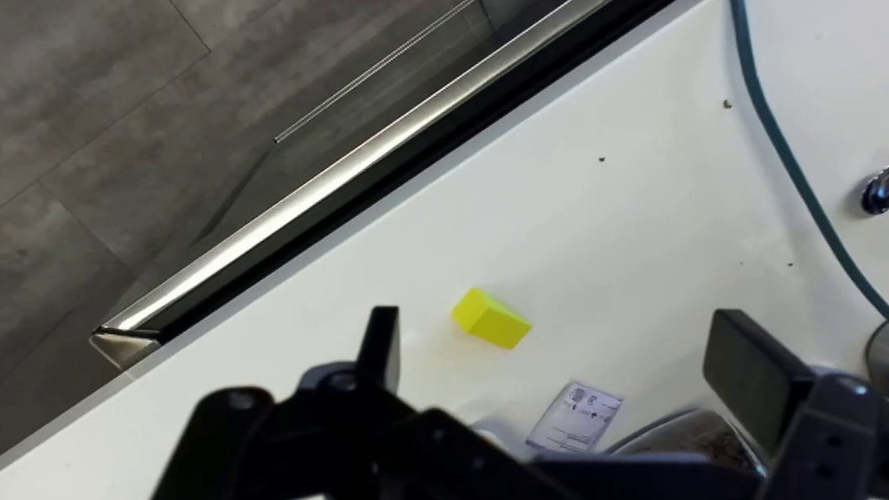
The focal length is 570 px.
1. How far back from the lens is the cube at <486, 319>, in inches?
About 17.5 in from the camera.
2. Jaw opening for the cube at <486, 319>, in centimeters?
3.2 cm or so.
